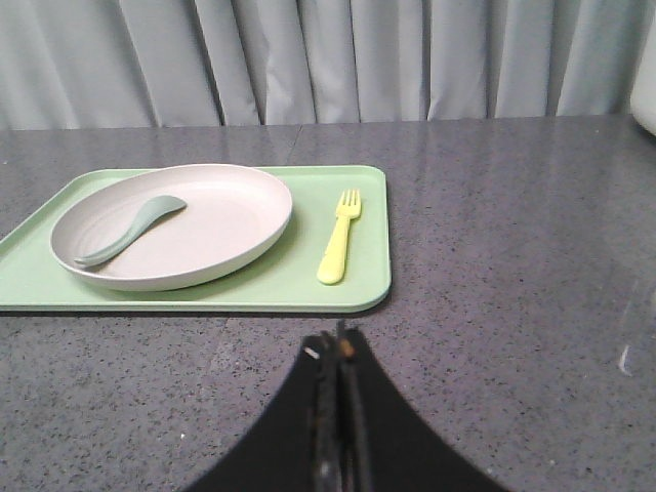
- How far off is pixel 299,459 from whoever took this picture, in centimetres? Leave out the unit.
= 6.7
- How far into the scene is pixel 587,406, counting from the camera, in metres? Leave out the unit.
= 0.307
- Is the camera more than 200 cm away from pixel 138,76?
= no
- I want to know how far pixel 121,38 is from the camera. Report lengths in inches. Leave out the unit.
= 30.0
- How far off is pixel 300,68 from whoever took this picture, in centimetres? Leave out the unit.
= 76.1
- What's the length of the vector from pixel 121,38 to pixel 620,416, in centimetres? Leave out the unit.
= 77.5
